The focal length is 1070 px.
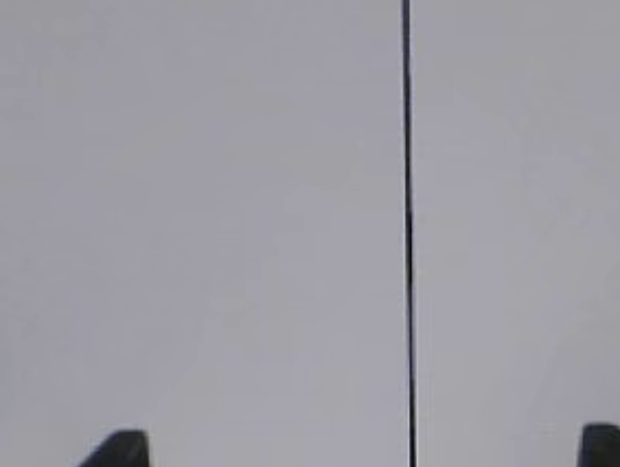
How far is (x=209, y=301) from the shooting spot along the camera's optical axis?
0.599 m

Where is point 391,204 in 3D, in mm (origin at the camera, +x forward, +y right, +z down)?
(548, 42, -15)

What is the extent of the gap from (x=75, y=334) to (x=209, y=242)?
0.354ft

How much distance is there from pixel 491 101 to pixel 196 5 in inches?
5.85

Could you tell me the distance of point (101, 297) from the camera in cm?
61.2

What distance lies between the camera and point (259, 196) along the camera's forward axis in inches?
22.10

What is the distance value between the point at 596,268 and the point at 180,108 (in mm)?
226

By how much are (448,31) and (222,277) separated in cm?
18.4

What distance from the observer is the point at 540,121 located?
1.690ft

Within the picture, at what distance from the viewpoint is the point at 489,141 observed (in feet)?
1.719

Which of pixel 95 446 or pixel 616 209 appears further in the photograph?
pixel 95 446

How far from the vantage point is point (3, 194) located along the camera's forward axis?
59.3 cm

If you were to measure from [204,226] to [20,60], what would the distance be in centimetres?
12.3

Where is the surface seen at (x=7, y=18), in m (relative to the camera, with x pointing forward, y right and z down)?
(0.544, -0.148, -0.105)

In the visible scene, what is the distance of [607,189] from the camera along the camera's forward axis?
52.4cm

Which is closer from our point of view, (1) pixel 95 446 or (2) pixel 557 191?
(2) pixel 557 191

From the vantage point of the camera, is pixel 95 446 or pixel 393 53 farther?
pixel 95 446

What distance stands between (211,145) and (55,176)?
9.0 centimetres

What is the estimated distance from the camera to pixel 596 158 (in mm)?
518

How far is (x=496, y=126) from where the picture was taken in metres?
0.520

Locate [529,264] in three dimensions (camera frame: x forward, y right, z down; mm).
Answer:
(550, 113, 16)
